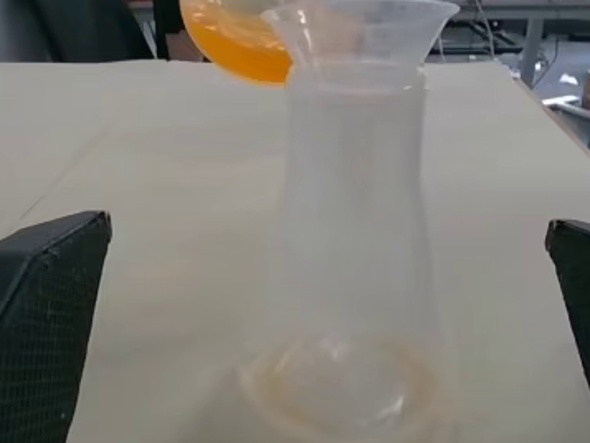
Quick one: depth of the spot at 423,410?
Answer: Approx. 24 cm.
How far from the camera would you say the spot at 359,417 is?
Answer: Approx. 23 cm.
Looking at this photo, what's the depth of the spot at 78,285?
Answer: Approx. 9 cm.
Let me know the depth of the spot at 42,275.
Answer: Approx. 7 cm.
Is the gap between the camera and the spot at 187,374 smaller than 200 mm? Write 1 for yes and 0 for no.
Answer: 0
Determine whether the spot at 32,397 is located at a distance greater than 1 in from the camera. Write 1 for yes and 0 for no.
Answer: 1
